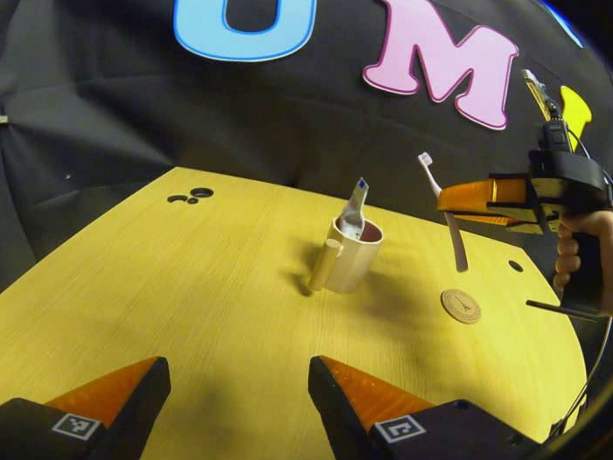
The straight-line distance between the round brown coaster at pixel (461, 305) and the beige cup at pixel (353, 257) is 10in.
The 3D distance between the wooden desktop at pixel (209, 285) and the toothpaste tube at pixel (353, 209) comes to 9in.
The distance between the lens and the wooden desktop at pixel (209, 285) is 13in.
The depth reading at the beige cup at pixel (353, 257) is 14in.
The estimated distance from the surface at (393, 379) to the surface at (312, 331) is 5in.
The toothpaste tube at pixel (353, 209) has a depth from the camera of 15in.
